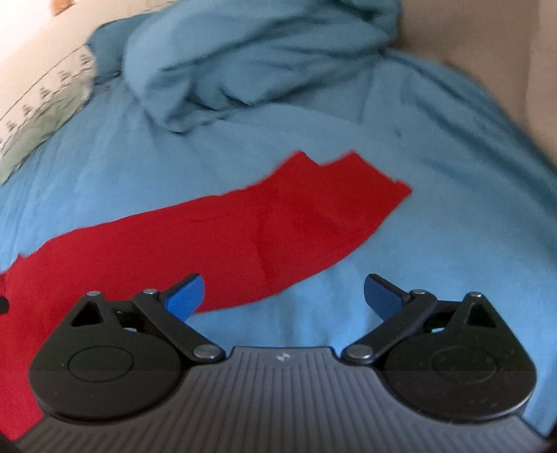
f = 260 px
- further back: the point at (502,212) or the point at (261,123): the point at (261,123)
- the point at (317,163) distance from viewpoint: 24.5 centimeters
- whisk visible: no
